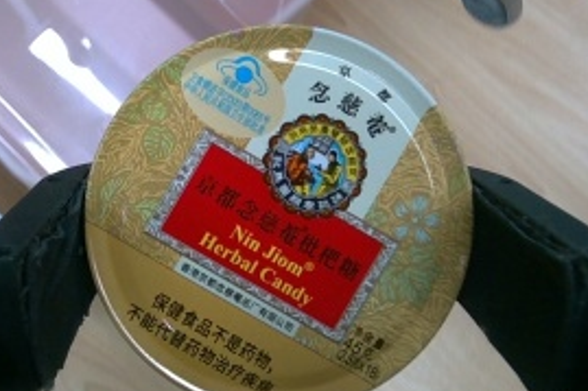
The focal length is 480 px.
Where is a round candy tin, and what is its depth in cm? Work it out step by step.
Position in the image: (278, 206)
Edges: (86, 219), (471, 219)
Size in the image = 471 − 86 = 385 px
Actual size ≈ 6.6 cm
Depth = focal length × actual size ÷ size in the image = 480 × 6.6 ÷ 385 = 8.2 cm
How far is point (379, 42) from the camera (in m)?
0.332
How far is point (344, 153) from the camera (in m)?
0.080
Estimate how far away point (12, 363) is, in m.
0.066
